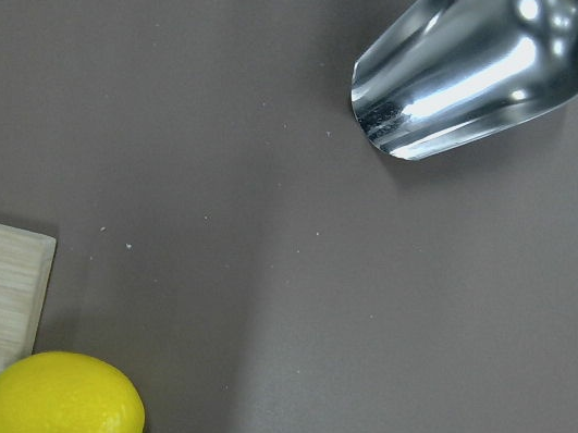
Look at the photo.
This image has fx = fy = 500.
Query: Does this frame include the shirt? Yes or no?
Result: no
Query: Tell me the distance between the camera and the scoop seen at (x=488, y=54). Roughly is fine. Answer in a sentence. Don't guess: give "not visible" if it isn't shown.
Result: It's about 29cm away.
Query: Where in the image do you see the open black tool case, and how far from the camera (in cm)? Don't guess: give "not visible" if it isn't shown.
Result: not visible
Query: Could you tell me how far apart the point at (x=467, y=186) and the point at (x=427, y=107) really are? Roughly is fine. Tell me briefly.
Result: Straight line: 6cm.
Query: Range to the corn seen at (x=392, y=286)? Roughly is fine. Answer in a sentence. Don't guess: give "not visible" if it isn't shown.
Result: not visible
